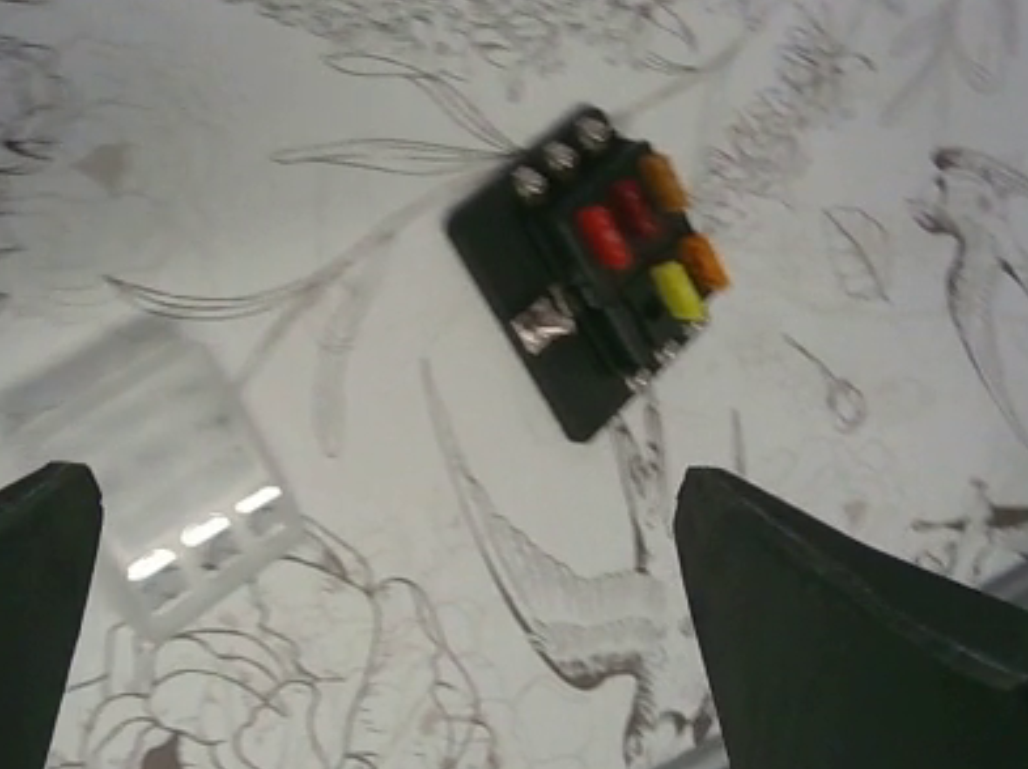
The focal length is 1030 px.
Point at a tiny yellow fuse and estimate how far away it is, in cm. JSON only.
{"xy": [699, 255], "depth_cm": 31.5}
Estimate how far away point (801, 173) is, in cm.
37.7
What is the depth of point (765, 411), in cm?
37.0
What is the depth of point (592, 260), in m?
0.302
